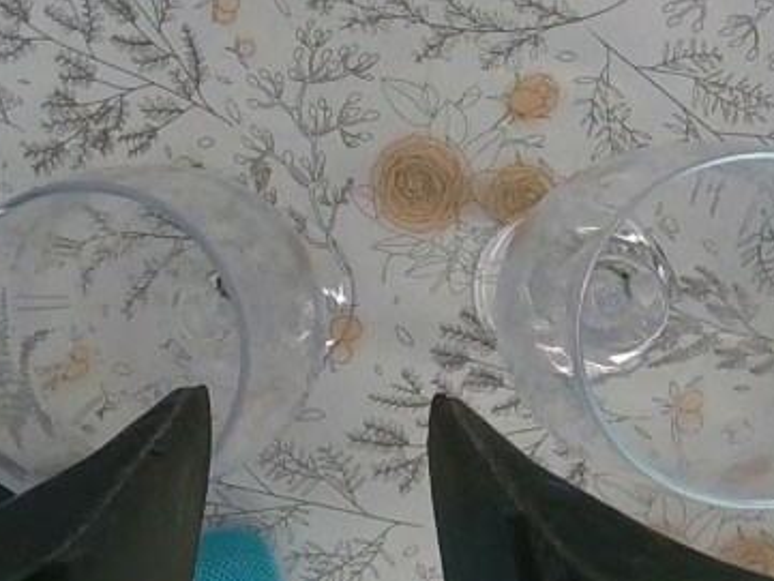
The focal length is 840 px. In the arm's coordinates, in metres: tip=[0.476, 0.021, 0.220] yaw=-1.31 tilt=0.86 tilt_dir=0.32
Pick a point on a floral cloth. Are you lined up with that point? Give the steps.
Floral cloth: pixel (382, 5)
Where the gripper would land if it went straight down: (359, 345)
Offset right in the picture ≈ 0.008 m
Offset up in the picture ≈ 0.136 m
Picture right, in the arm's axes = (cos(yaw), sin(yaw)) = (cos(-1.31), sin(-1.31)) = (0.258, -0.966)
Picture up, in the arm's axes = (-sin(yaw), cos(yaw)) = (0.966, 0.258)
Move = offset right * picture right + offset up * picture up = 0.008 * (0.258, -0.966) + 0.136 * (0.966, 0.258) = (0.133, 0.027) m
Goal = tip + move = (0.476, 0.021) + (0.133, 0.027) = (0.609, 0.048) m
Length of the move = sqrt(0.133^2 + 0.027^2) = 0.136 m
Lined up (within 0.02 m)? 0.136 >= 0.02, so no
